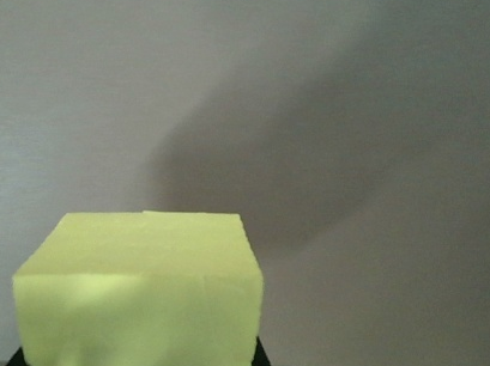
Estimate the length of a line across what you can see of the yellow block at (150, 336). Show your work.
True span ≈ 6.0 cm
Opposite edges: (20, 336), (255, 336)
Span in the image = 255 − 20 = 235 px
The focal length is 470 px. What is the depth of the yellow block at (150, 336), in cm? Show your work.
Distance from the camera = focal length × true span / span in the image = 470 × 6.0 / 235 = 12.0 cm
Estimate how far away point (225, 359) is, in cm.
11.9
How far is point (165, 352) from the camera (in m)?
0.119
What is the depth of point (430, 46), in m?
0.212
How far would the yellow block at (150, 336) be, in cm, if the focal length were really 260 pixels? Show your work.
Distance from the camera = focal length × true span / span in the image = 260 × 6.0 / 235 = 6.6 cm
